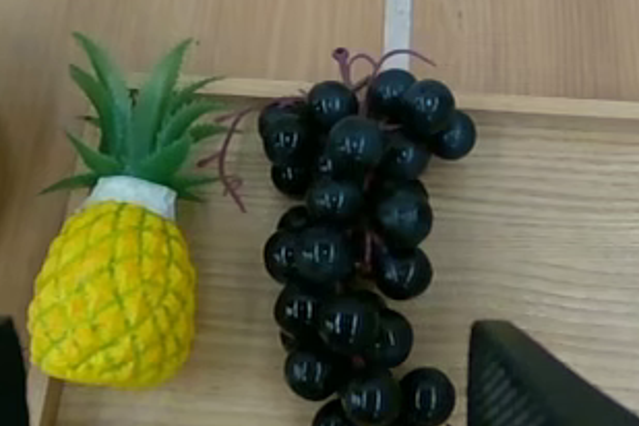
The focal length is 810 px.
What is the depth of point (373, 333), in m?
0.270
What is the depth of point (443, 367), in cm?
31.0
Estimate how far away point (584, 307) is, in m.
0.317
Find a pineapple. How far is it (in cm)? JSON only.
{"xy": [112, 307], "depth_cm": 26.6}
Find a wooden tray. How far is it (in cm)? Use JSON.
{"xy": [575, 234], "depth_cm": 32.9}
